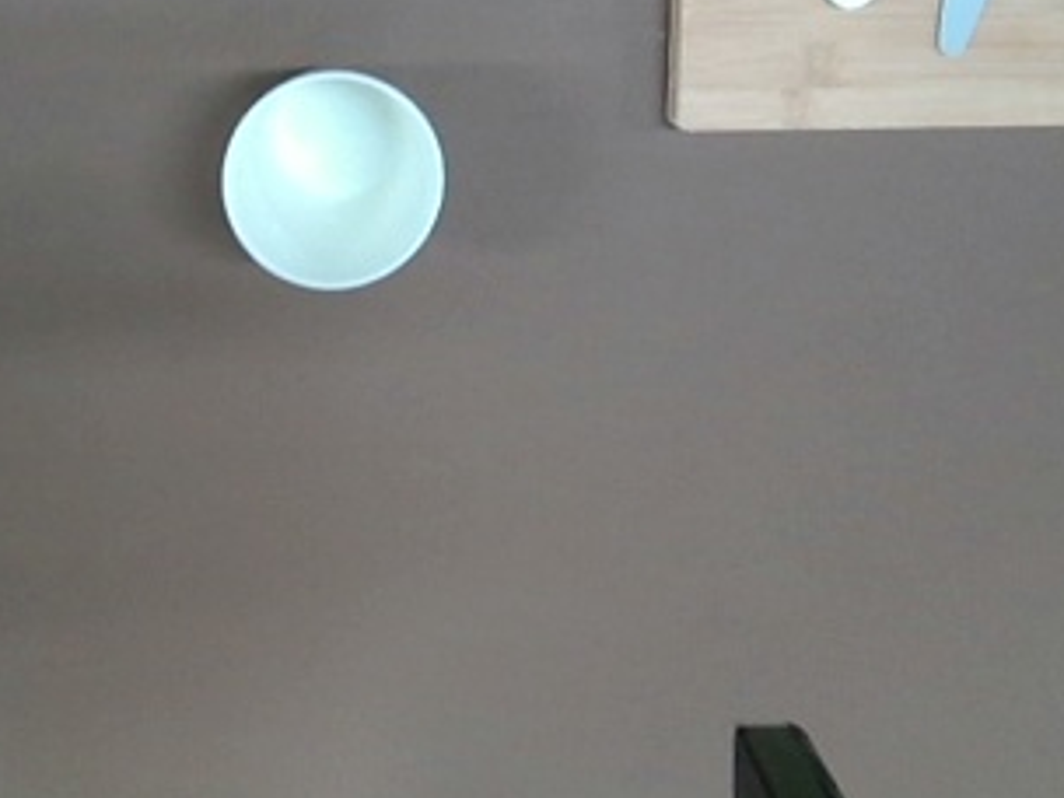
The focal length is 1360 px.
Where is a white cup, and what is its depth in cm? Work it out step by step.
Pixel: (334, 173)
Edges: (332, 71), (332, 288)
Apparent size = 288 - 71 = 217 px
Actual size ≈ 8.2 cm
Depth = focal length * actual size / apparent size = 1360 * 8.2 / 217 = 51.4 cm
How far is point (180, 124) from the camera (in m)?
0.54
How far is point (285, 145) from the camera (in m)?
0.52
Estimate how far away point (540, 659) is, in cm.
61.9
